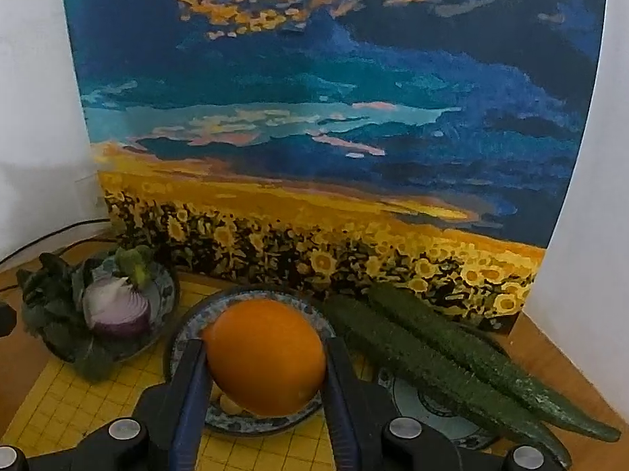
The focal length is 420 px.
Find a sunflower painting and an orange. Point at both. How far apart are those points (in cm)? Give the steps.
Sunflower painting: at (324, 96), depth ≈ 32.1 cm
Orange: at (264, 352), depth ≈ 10.0 cm
Difference in the image plane ≈ 15.3 cm
Depth difference = 32.1 − 10.0 = 22.1 cm
Total distance = √(difference in the image plane² + depth difference²) = √(15.3² + 22.1²) = 26.9 cm
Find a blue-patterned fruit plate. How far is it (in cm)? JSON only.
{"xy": [234, 425], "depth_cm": 33.7}
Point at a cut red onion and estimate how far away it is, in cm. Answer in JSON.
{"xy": [115, 309], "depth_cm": 39.1}
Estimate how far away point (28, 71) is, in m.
0.407
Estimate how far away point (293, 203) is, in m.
0.392
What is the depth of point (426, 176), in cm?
32.9
